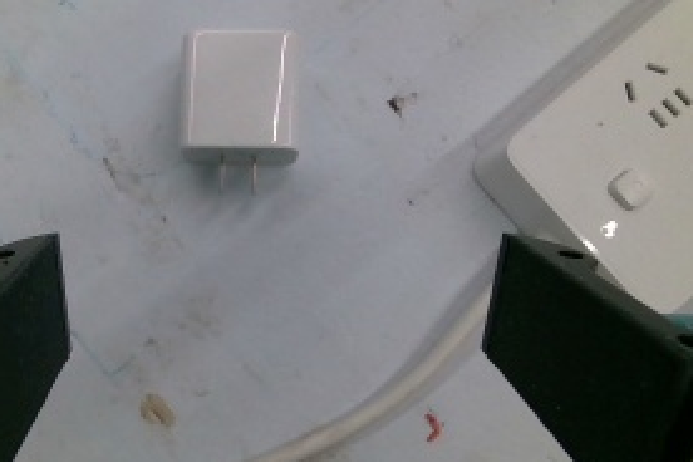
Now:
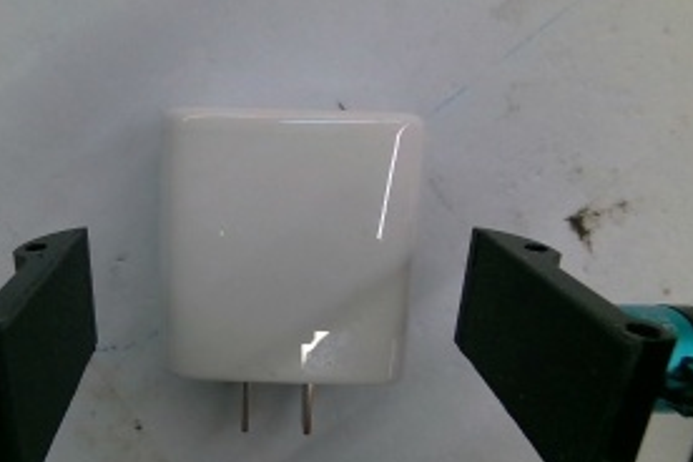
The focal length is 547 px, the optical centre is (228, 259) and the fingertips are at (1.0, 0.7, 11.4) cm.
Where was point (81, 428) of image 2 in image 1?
[131, 221]
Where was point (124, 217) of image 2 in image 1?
[161, 106]
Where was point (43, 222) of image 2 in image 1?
[119, 110]
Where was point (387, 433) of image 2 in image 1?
[304, 217]
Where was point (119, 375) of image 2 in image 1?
[154, 189]
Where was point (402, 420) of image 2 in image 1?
[311, 210]
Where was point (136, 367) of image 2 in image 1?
[164, 184]
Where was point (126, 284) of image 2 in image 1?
[160, 140]
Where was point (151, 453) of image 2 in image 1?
[171, 235]
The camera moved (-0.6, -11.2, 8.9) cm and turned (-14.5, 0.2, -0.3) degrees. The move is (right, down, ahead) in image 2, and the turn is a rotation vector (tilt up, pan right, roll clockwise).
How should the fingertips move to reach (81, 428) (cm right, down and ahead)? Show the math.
Same point in image 1: (131, 221)
Lens distortion: small
With the camera's turn undone = (131, 221) rotated by (14.5, -0.2, 0.3) degrees = (125, 76)
Parallax in y = 76 − 428 = -352 px
Pixels from centre = 76 − 259 = -183 px
Depth = (focal length × move down − pixels from centre × move ahead) ÷ parallax = (547 × (-11.2) − (-183) × 8.9) ÷ (-352) = (-6126.4 − (-1628.7)) ÷ (-352) = -4497.7 ÷ (-352) = 12.8 cm
Right of the camera = (x − centre x) × depth ÷ focal length = (81 − 228) × 12.8 ÷ 547 = -3.4 cm
Down from the camera = (y − centre y) × depth ÷ focal length = (428 − 259) × 12.8 ÷ 547 = 4.0 cm
Offset = (right, down, depth) − fingertips = (-3.4, 4.0, 12.8) − (1.0, 0.7, 11.4) = (-4.4, 3.3, 1.4) cm
Between the fingers? no
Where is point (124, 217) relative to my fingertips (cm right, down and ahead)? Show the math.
Same point in image 1: (161, 106)
Lens distortion: small
With the camera's turn undone = (161, 106) rotated by (14.5, -0.2, 0.3) degrees = (153, -59)
Parallax in y = -59 − 217 = -276 px
Pixels from centre = -59 − 259 = -318 px
Depth = (focal length × move down − pixels from centre × move ahead) ÷ parallax = (547 × (-11.2) − (-318) × 8.9) ÷ (-276) = (-6126.4 − (-2830.2)) ÷ (-276) = -3296.2 ÷ (-276) = 11.9 cm
Right of the camera = (x − centre x) × depth ÷ focal length = (124 − 228) × 11.9 ÷ 547 = -2.3 cm
Down from the camera = (y − centre y) × depth ÷ focal length = (217 − 259) × 11.9 ÷ 547 = -0.9 cm
Offset = (right, down, depth) − fingertips = (-2.3, -0.9, 11.9) − (1.0, 0.7, 11.4) = (-3.3, -1.6, 0.5) cm
Between the fingers? maybe
